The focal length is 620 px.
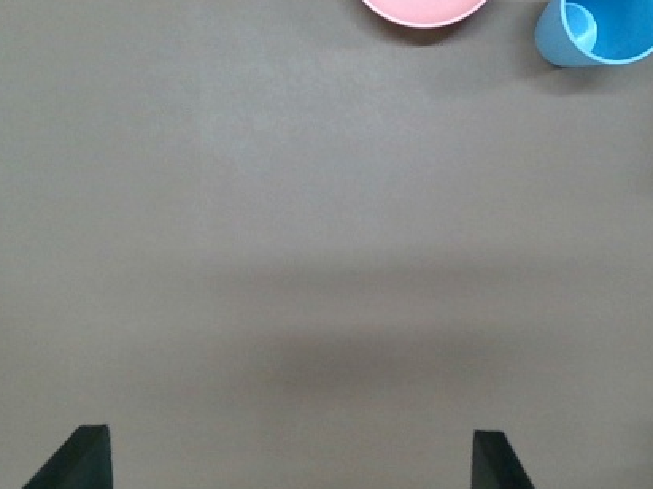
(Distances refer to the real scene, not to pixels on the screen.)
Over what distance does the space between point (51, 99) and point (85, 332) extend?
21.5 cm

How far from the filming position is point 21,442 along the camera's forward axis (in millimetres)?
595

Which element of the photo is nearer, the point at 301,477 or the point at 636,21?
the point at 636,21

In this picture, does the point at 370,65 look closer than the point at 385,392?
Yes

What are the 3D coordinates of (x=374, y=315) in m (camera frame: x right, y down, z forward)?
(0.044, 0.064, 0.565)

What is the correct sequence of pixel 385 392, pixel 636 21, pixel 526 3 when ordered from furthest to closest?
pixel 385 392 > pixel 526 3 > pixel 636 21

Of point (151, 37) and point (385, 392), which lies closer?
point (151, 37)

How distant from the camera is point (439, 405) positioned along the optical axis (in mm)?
574

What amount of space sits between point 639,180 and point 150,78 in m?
0.446

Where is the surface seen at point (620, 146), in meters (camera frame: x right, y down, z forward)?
(0.261, -0.087, 0.537)

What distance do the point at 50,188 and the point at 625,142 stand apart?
20.43 inches

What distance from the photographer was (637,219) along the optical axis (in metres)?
0.545

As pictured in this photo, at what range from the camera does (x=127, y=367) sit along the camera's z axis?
58.0 cm

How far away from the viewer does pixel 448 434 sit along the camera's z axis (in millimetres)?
578

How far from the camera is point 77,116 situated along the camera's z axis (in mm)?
550

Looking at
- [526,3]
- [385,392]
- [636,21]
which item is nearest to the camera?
[636,21]

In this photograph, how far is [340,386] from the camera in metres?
0.575

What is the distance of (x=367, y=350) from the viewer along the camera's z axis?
0.570 metres

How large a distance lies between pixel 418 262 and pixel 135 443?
1.038 ft

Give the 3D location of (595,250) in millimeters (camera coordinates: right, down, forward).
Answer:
(242, 5, 550)

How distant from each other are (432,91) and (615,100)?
16.2cm

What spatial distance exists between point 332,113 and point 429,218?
12.7 cm

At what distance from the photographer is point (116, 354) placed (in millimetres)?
579
